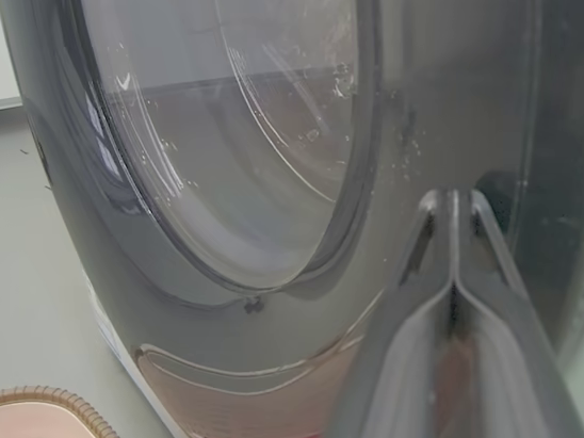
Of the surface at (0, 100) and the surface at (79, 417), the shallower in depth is the surface at (79, 417).
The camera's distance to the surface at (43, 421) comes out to 20 inches.
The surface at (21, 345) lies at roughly 27 inches from the camera.
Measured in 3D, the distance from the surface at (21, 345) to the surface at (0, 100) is 27 inches.
